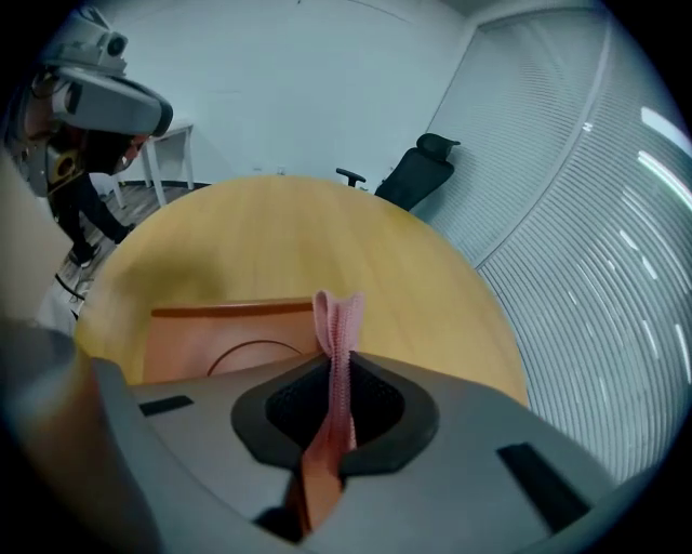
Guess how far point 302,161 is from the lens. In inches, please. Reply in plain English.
Point 302,161 appears at a camera distance of 57.3 inches.

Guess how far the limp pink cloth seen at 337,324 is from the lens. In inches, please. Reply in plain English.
The limp pink cloth seen at 337,324 appears at a camera distance of 3.8 inches.

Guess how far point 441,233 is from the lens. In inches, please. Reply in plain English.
Point 441,233 appears at a camera distance of 36.5 inches.

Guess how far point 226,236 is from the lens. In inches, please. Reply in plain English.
Point 226,236 appears at a camera distance of 9.7 inches.

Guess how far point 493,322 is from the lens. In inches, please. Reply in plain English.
Point 493,322 appears at a camera distance of 14.4 inches.

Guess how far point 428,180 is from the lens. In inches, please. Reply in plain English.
Point 428,180 appears at a camera distance of 33.2 inches.

